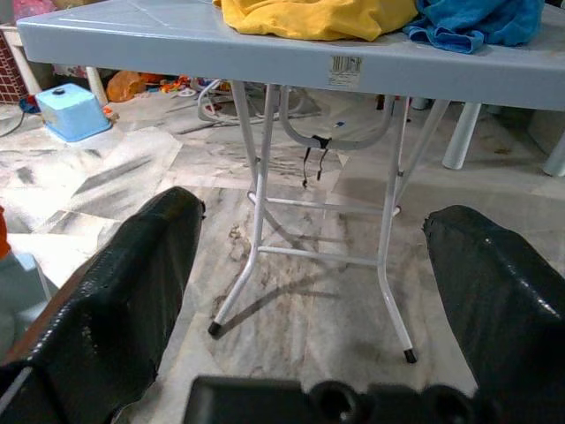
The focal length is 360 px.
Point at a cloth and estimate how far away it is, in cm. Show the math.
Position in the image: (455, 26)
Endpoints: (405, 26), (538, 26)
Size in the image = 538 - 405 = 133 px
True size ≈ 14.1 cm
Depth = focal length · true size / size in the image = 360 · 14.1 / 133 = 38.2 cm
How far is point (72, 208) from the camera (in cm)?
131.9
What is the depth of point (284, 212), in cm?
130.6
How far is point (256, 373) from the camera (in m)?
0.855
